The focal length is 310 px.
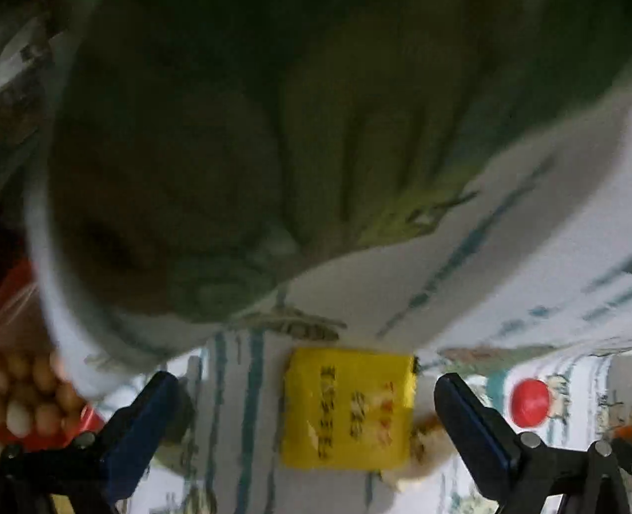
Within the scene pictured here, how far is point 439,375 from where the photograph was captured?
0.13 m

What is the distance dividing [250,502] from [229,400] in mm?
52

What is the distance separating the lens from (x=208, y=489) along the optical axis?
4.11 inches

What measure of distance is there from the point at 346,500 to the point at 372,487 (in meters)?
0.01

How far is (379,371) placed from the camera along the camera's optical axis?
117mm

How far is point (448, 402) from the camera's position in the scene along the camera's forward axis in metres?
0.10

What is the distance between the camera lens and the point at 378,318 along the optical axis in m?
0.08

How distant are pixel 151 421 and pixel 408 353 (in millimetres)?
97

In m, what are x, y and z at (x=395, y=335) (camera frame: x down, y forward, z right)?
(0.025, 0.094, 0.026)

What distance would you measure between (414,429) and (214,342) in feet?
0.34

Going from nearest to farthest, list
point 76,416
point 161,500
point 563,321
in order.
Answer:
point 563,321 → point 161,500 → point 76,416

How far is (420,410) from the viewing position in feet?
0.42

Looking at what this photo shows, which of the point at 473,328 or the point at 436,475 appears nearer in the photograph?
the point at 473,328

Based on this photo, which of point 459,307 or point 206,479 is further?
point 206,479

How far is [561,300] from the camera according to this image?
52 mm

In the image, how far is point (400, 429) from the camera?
0.371 ft

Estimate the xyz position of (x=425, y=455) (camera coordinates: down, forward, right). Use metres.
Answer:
(0.094, 0.118, 0.055)

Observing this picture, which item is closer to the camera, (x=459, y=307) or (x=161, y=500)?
(x=459, y=307)

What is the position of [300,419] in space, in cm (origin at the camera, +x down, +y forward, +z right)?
(6.8, 11.5, -0.6)

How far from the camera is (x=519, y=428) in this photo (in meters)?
0.12

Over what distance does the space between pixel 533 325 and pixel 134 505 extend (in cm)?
18.6

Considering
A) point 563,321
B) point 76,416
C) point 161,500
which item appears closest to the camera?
point 563,321

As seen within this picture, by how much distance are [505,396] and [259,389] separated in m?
0.13
